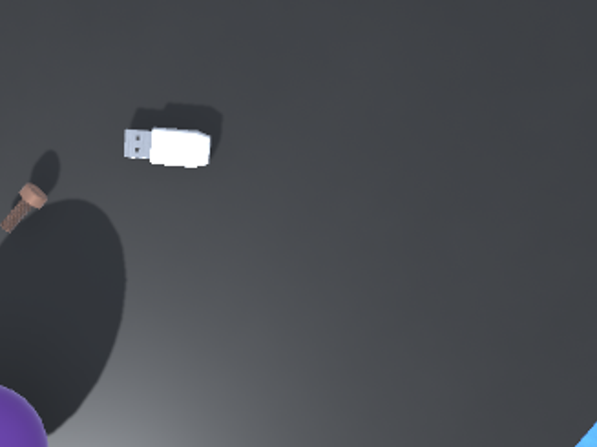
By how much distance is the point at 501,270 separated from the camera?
0.980 feet

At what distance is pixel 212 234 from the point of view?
292mm

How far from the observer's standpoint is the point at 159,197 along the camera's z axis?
289 mm

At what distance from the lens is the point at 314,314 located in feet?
0.978

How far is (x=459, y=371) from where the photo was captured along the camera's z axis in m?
0.304

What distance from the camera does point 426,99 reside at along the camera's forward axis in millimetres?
289

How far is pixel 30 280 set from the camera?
0.291m

